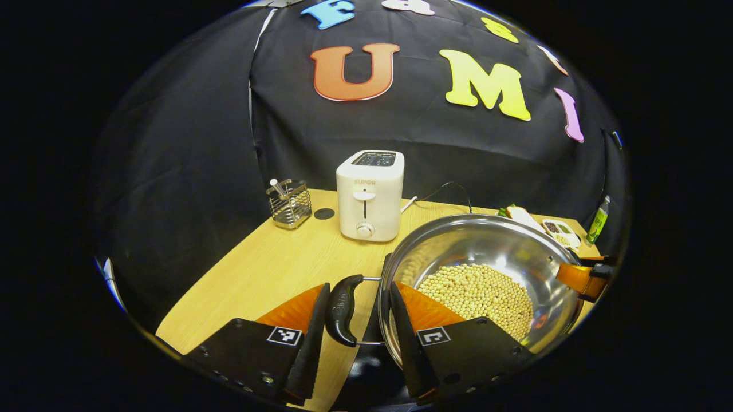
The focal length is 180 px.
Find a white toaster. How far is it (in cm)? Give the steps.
Pixel: (370, 173)
Endpoints: (337, 193), (401, 197)
Size in the image = √((401 - 337)² + (197 - 193)²) = 64 px
Physical size ≈ 11.9 cm
Distance from the camera = focal length × physical size / size in the image = 180 × 11.9 / 64 = 33.5 cm
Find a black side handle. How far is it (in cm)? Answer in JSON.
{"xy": [339, 312], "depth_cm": 10.8}
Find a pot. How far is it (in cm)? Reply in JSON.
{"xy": [477, 238], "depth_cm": 22.7}
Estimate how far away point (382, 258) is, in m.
0.322
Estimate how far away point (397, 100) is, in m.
0.522
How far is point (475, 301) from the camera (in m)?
0.168
